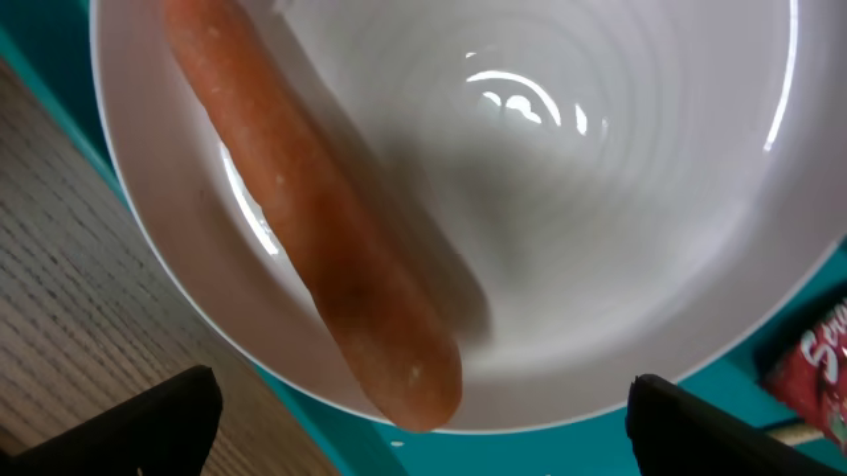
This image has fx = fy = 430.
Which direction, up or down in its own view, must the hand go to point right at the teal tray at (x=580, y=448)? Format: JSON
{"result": "down"}
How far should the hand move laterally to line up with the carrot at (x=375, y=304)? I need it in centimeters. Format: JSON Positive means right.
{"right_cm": -1.2}
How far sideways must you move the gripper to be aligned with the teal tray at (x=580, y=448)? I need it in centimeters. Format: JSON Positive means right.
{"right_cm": 6.6}
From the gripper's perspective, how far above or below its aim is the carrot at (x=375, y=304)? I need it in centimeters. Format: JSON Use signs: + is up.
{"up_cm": 0.8}
